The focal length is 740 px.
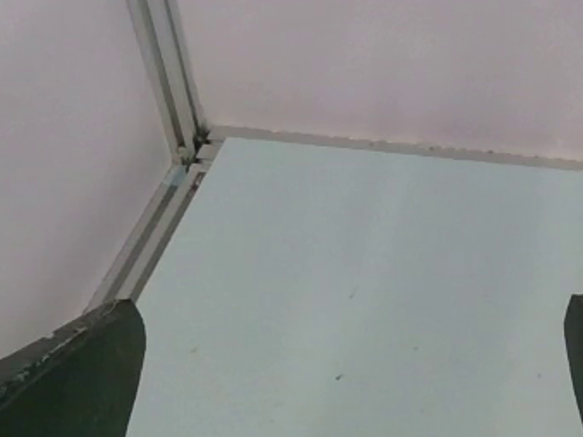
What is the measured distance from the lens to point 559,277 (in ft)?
1.811

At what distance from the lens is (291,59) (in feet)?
2.217

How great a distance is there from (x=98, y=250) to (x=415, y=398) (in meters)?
0.313

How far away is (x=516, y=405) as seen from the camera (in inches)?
18.87

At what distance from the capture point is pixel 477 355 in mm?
512

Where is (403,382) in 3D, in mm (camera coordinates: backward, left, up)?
(-504, -78, -113)

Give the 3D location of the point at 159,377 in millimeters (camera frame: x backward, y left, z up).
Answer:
(-532, 92, -112)

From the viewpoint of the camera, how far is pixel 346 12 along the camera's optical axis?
0.625 meters

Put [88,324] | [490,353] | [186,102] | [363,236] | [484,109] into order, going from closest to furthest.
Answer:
[88,324] → [490,353] → [363,236] → [484,109] → [186,102]

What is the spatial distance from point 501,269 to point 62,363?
49.4 centimetres

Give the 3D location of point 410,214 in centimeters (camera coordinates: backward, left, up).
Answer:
(-62.1, -10.2, 0.4)

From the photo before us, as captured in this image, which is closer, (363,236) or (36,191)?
(36,191)

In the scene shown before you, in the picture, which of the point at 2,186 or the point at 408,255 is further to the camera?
the point at 408,255

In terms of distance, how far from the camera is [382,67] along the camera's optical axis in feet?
2.141

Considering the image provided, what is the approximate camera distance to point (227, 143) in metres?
0.718

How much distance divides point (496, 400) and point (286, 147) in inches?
12.68

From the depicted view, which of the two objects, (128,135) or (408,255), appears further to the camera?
(128,135)

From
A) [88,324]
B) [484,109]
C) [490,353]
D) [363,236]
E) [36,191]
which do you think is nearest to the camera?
[88,324]

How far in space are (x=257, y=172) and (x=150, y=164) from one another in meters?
0.110

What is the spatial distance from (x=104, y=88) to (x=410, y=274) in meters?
0.296

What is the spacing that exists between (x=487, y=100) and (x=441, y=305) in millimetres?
205

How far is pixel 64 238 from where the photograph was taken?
0.607 m

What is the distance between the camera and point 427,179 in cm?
65.1
